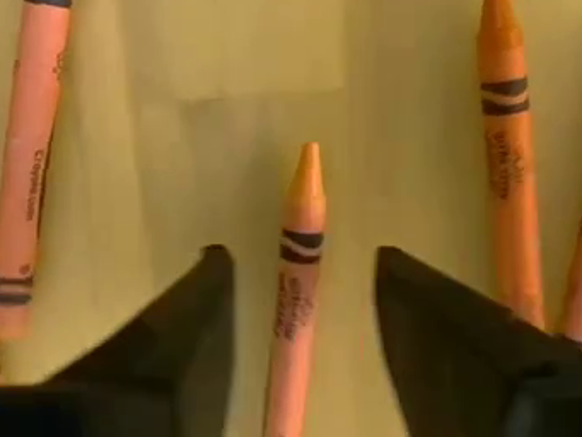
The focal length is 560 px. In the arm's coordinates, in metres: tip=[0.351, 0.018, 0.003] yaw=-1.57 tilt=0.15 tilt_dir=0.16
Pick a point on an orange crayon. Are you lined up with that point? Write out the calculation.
Orange crayon: pixel (291, 302)
Where the gripper would land: (315, 263)
Gap right in the picture ≈ -0.005 m
Gap up in the picture ≈ -0.009 m
Picture right, in the arm's axes = (cos(yaw), sin(yaw)) = (cos(-1.57), sin(-1.57)) = (0.001, -1.000)
Picture up, in the arm's axes = (-sin(yaw), cos(yaw)) = (1.000, 0.001)
Move = gap right × picture right + gap up × picture up = -0.005 × (0.001, -1.000) + (-0.009) × (1.000, 0.001) = (-0.009, 0.005) m
Target = tip + move = (0.351, 0.018) + (-0.009, 0.005) = (0.342, 0.023) m
Length of the move = √((-0.009)² + 0.005²) = 0.010 m
Lined up (within 0.02 m)? 0.010 < 0.02, so yes
